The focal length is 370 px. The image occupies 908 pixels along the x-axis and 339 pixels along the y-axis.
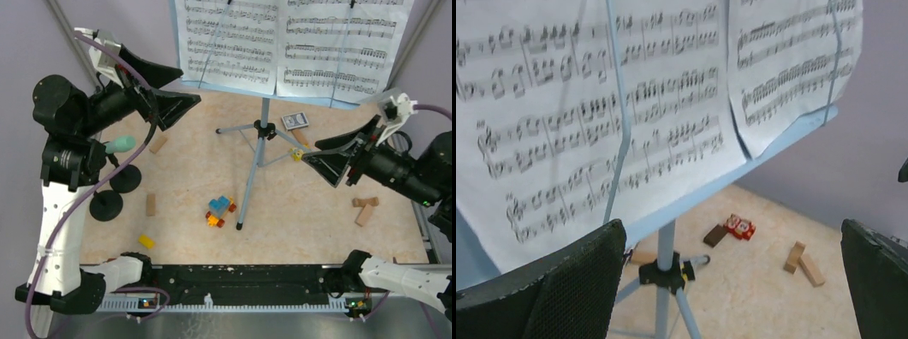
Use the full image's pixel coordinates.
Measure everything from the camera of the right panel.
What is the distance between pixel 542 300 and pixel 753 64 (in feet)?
0.93

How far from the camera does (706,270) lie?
0.79m

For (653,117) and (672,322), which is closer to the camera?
(653,117)

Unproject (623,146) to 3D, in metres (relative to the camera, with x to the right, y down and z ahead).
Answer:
(-0.038, -0.015, 0.254)

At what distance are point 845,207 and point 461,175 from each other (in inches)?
35.78

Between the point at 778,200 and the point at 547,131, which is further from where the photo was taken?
the point at 778,200

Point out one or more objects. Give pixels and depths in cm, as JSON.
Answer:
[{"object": "pages", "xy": [594, 113], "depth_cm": 23.5}]

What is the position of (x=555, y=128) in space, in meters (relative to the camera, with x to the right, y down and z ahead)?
(-0.071, -0.023, 0.221)

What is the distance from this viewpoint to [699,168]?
299 mm

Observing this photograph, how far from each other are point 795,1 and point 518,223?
0.950 feet

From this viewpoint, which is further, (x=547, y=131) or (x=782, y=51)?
(x=782, y=51)

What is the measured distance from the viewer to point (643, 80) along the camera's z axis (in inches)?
9.89

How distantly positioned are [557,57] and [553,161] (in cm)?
5.7

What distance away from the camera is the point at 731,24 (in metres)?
0.29

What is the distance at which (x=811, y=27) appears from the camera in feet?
1.19

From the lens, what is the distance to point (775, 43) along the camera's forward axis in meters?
0.33

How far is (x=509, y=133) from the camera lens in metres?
0.20

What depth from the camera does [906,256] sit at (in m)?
0.09
